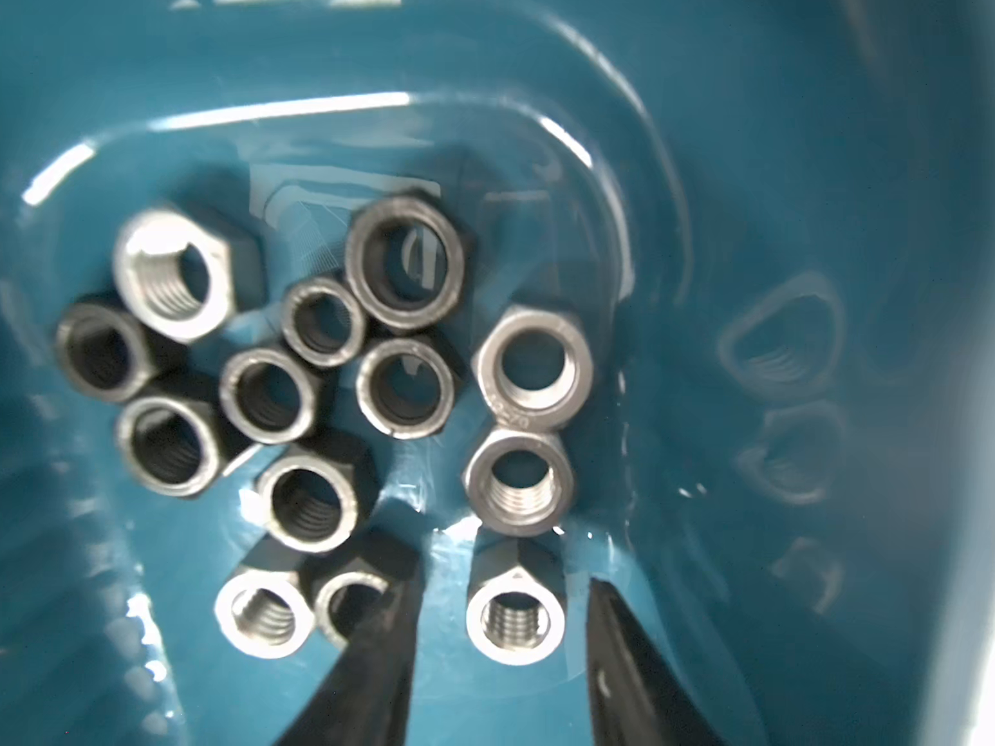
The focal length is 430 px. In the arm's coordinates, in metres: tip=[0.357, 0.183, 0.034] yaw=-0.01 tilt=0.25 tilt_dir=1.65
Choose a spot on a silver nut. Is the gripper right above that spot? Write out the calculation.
Silver nut: at (513, 616)
Where the gripper would land: (509, 595)
Gap right in the picture ≈ 0.001 m
Gap up in the picture ≈ -0.010 m
Picture right, in the arm's axes = (cos(yaw), sin(yaw)) = (cos(-0.01), sin(-0.01)) = (1.000, -0.010)
Picture up, in the arm's axes = (-sin(yaw), cos(yaw)) = (0.010, 1.000)
Move = gap right × picture right + gap up × picture up = 0.001 × (1.000, -0.010) + (-0.010) × (0.010, 1.000) = (0.001, -0.010) m
New position = tip + move = (0.357, 0.183) + (0.001, -0.010) = (0.358, 0.173) m
Length of the move = √(0.001² + (-0.010)²) = 0.010 m
Lined up (within 0.02 m)? 0.010 < 0.02, so yes
